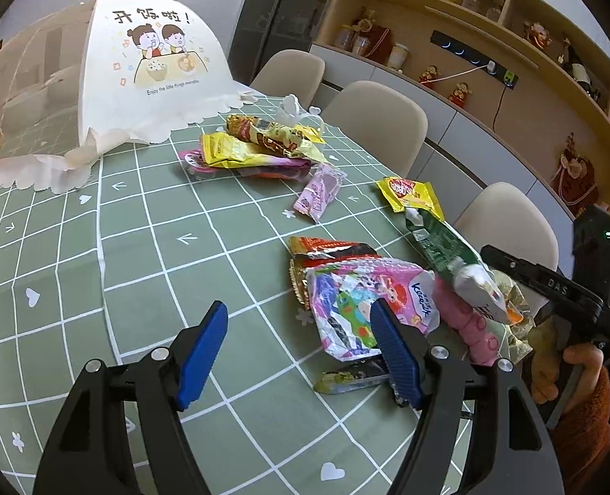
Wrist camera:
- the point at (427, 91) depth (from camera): 781mm.
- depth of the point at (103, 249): 143mm.
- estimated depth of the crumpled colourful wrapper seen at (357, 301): 158mm.
